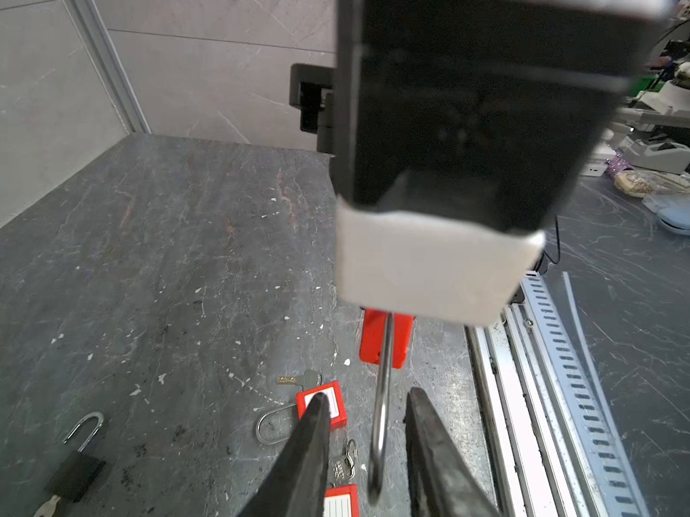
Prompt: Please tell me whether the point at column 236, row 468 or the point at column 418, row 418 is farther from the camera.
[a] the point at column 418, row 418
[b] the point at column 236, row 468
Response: b

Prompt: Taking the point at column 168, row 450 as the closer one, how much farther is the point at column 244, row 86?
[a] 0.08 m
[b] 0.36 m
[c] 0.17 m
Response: b

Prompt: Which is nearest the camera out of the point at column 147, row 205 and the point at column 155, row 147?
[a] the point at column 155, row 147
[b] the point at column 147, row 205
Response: b

